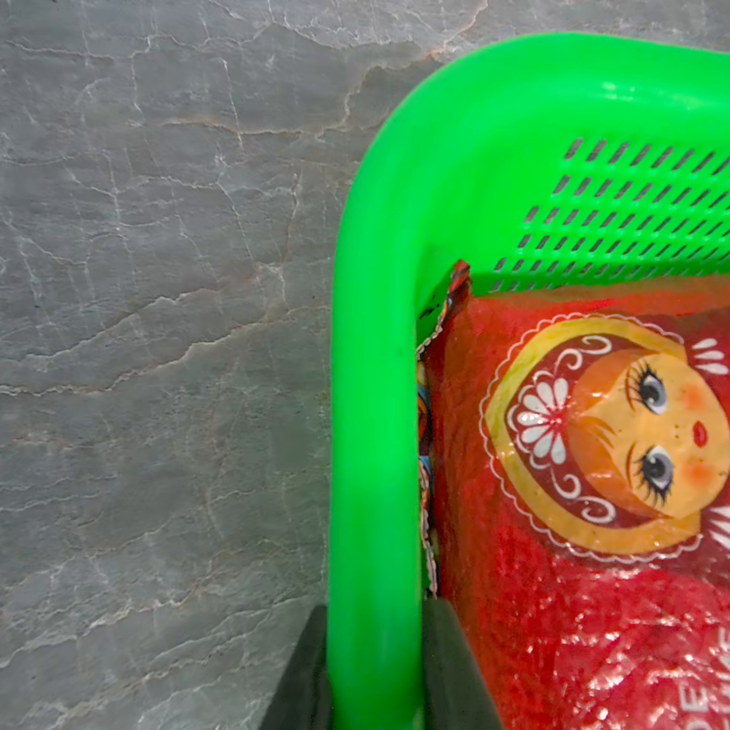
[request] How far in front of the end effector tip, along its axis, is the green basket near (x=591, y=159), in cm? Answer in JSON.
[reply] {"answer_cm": 7.6}
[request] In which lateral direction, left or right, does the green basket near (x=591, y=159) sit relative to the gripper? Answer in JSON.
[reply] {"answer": "right"}
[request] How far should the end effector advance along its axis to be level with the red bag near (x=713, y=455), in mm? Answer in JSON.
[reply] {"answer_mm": 44}
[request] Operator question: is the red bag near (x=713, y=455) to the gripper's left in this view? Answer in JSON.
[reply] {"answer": false}
